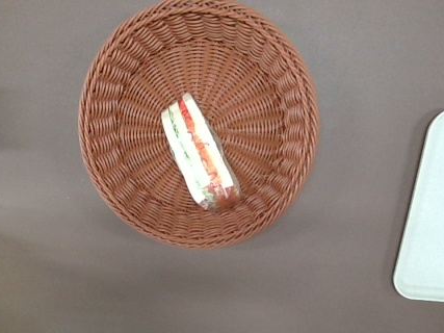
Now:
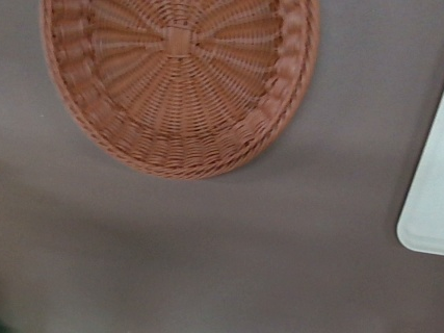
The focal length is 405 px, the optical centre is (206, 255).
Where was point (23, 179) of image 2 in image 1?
[46, 256]
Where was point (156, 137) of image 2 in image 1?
[176, 212]
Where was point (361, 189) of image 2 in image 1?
[359, 248]
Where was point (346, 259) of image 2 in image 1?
[351, 311]
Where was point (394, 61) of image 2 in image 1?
[377, 142]
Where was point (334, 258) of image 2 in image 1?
[340, 311]
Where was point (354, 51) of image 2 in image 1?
[344, 135]
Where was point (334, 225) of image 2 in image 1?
[338, 281]
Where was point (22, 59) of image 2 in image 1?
[52, 150]
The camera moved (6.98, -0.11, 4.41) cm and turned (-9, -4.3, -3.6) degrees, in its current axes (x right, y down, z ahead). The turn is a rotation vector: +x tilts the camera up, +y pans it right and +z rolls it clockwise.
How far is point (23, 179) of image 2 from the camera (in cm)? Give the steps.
Same point in image 1: (46, 256)
Lens distortion: small
Corrected for the turn = (46, 256) rotated by (9, 4.3, 3.6) degrees = (81, 184)
Shift in x = 81 − 23 = 58 px
Pixels from centre = 81 − 206 = -125 px
Depth = (focal length × move right − pixels from centre × move ahead) / shift = (405 × 6.98 − (-125) × 4.41) / 58 = (2826.9 − (-551.25)) / 58 = 3378.15 / 58 = 58.2 cm
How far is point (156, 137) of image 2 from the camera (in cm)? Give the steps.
Same point in image 1: (176, 212)
Lens distortion: small
Corrected for the turn = (176, 212) rotated by (9, 4.3, 3.6) degrees = (211, 145)
Shift in x = 211 − 156 = 55 px
Pixels from centre = 211 − 206 = 5 px
Depth = (focal length × move right − pixels from centre × move ahead) / shift = (405 × 6.98 − 5 × 4.41) / 55 = (2826.9 − 22.05) / 55 = 2804.85 / 55 = 51.0 cm
